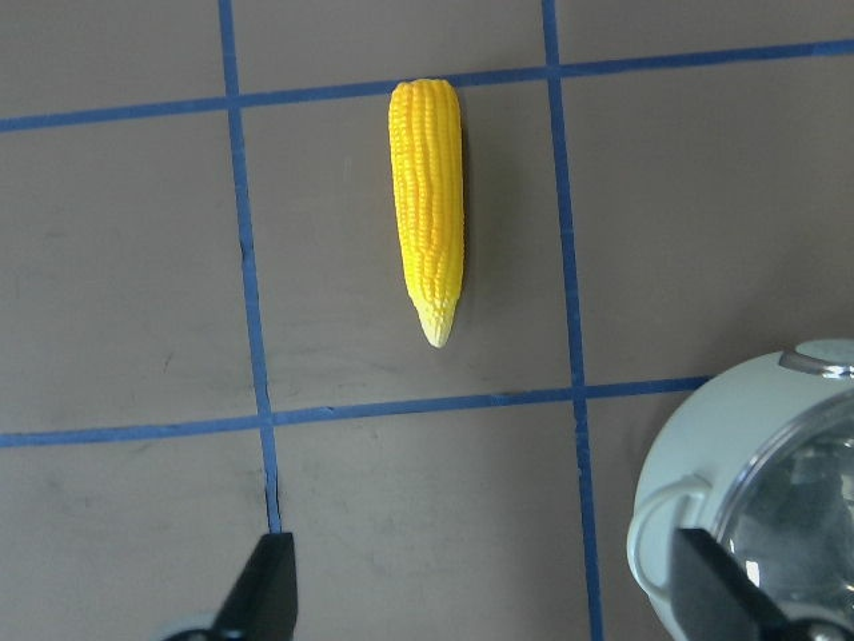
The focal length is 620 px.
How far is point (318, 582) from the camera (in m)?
0.445
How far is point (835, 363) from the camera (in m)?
0.360
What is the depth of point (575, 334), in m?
0.434
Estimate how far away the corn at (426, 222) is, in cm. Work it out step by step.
Actual span: about 17.1 cm
Opposite edges: (423, 79), (429, 342)
Span in pixels = sqrt((429 - 423)^2 + (342 - 79)^2) = 263 px
Depth = focal length * actual span / span in pixels = 620 * 17.1 / 263 = 40.3 cm
